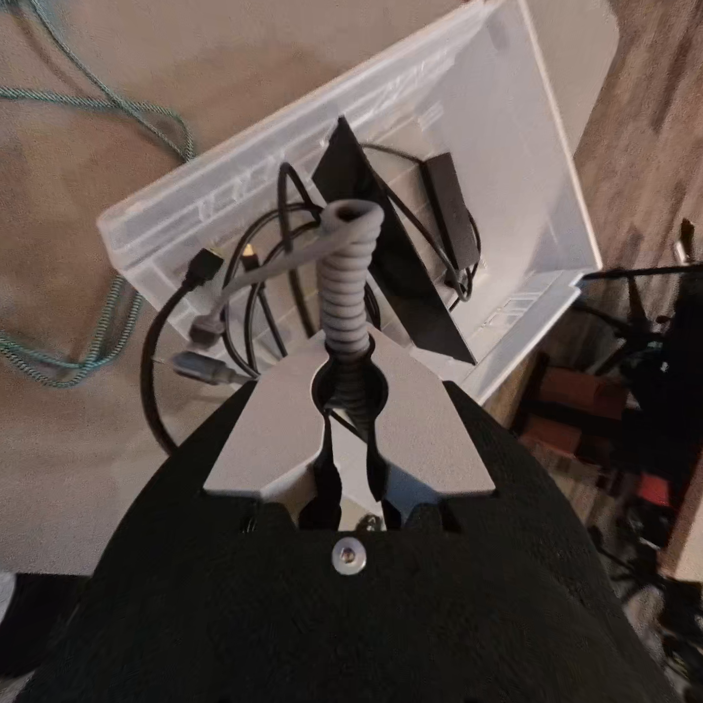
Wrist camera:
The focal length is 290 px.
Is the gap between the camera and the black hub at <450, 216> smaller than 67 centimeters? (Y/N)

Y

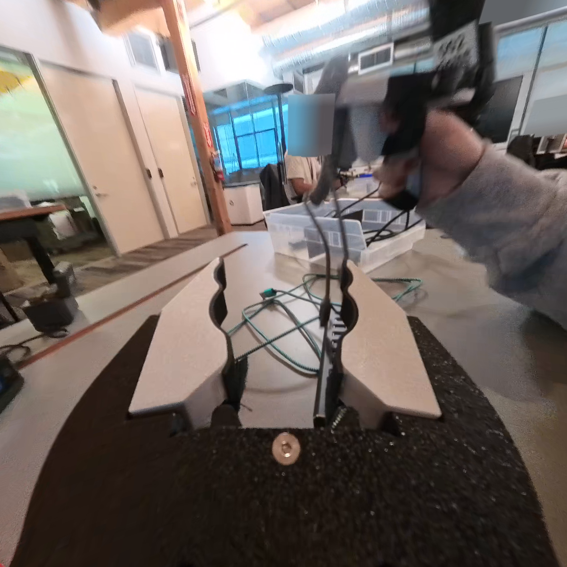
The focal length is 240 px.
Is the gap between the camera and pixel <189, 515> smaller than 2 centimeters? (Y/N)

N

